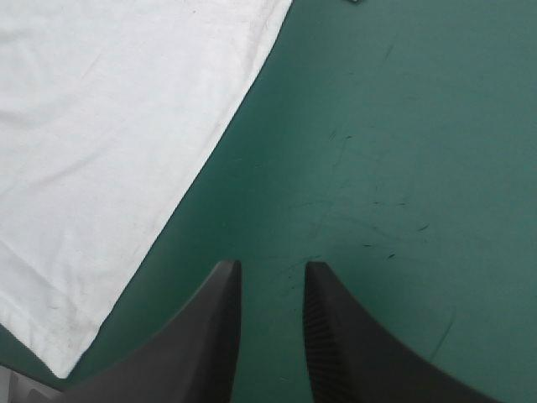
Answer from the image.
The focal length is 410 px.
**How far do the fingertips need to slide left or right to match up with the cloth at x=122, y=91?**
Should be 14.3cm to the left.

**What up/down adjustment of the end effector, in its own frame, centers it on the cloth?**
It's 1.2cm up.

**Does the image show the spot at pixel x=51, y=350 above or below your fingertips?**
In the image, the spot at pixel x=51, y=350 is below the fingertips.

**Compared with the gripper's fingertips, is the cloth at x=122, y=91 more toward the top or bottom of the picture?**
The cloth at x=122, y=91 is closer to the top edge than the gripper's fingertips.

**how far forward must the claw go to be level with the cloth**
Estimated 30.4cm.

